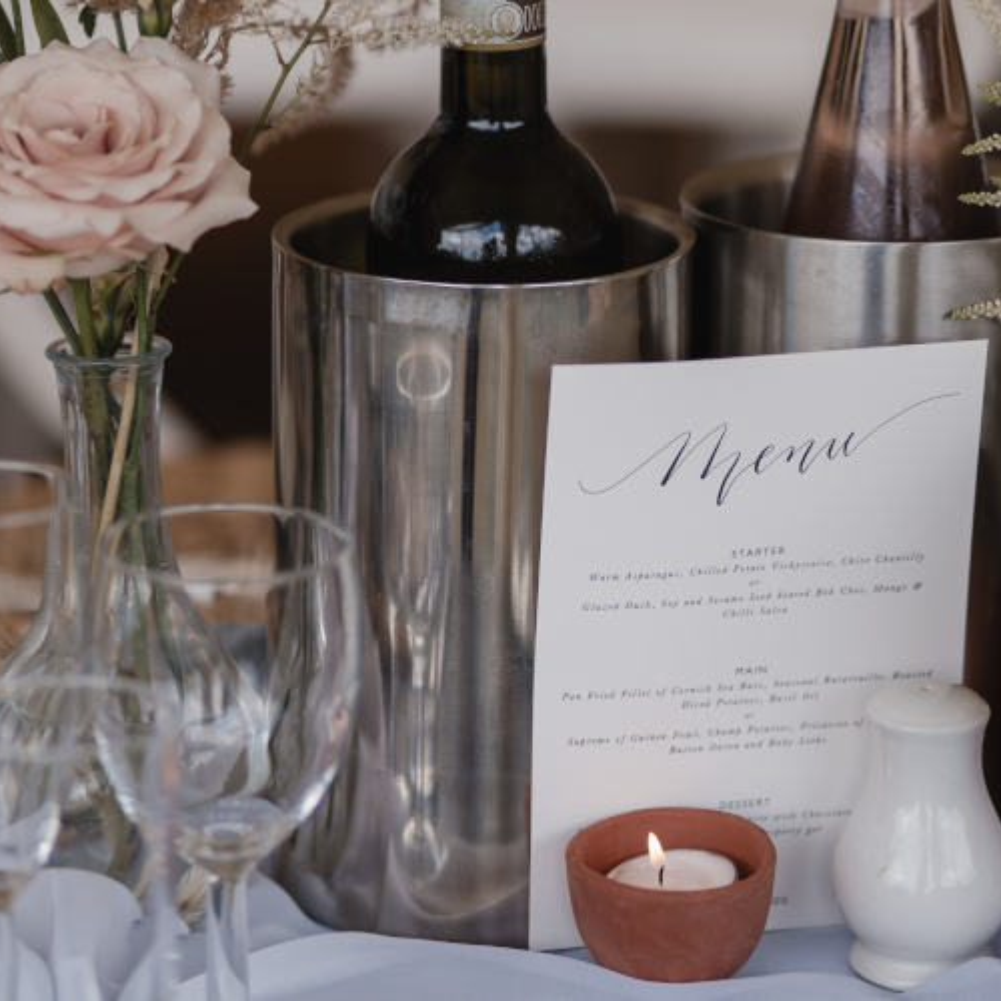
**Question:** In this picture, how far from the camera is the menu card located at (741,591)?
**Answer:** approx. 77.1 cm

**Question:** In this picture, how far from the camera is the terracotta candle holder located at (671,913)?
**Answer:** approx. 73.7 cm

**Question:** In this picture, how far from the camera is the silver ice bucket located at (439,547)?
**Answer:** approx. 75.9 cm

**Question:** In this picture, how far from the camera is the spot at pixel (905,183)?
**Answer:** approx. 78.8 cm

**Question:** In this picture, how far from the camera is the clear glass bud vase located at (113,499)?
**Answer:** approx. 75.4 cm

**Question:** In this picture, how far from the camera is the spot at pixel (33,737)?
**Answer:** approx. 64.5 cm

